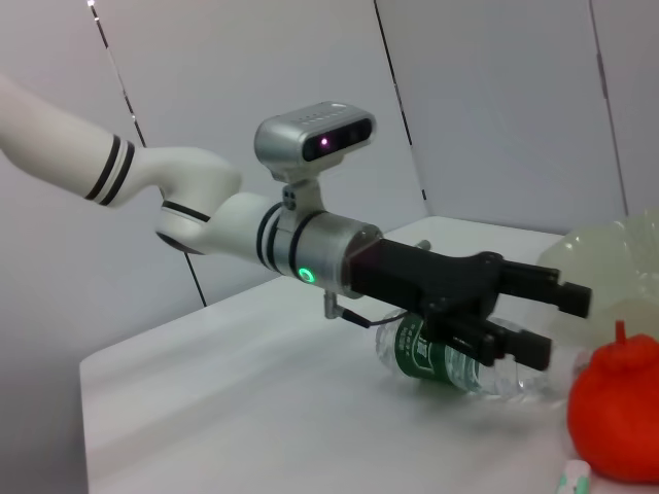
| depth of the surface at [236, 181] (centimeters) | 55.8 |
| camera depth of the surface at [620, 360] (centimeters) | 37.3 |
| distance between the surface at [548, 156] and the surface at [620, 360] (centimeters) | 45.5 |
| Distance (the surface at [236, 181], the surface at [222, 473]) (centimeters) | 24.7 |
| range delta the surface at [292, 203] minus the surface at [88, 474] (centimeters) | -8.9 |
